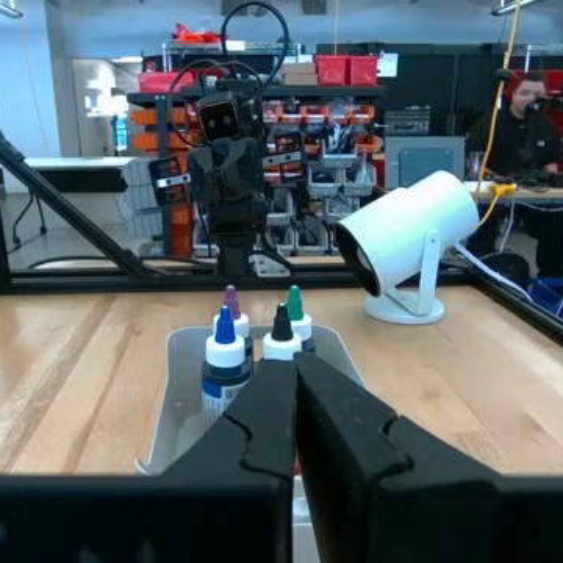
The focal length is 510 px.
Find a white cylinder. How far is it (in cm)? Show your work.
Location: (433, 205)
Edge pixels: (350, 265), (465, 189)
Apparent size = √((465 − 350)² + (265 − 189)²) = 138 px
Physical size ≈ 16.5 cm
Distance from the camera = focal length × physical size ÷ apparent size = 510 × 16.5 ÷ 138 = 61.0 cm
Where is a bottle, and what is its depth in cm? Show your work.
Location: (225, 366)
Edge pixels: (202, 367), (247, 367)
Apparent size = 247 − 202 = 45 px
Physical size ≈ 3.2 cm
Distance from the camera = focal length × physical size ÷ apparent size = 510 × 3.2 ÷ 45 = 36.3 cm
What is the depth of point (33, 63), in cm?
442.3
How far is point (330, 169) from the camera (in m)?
2.299
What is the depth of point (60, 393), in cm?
48.5
